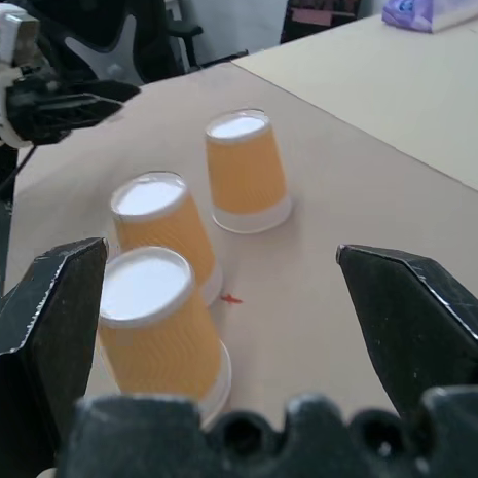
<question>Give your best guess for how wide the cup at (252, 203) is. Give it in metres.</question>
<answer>Approximately 0.058 metres.</answer>
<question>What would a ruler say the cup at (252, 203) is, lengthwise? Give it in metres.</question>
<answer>Approximately 0.102 metres.</answer>
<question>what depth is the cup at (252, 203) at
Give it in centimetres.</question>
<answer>Approximately 32.9 centimetres.</answer>
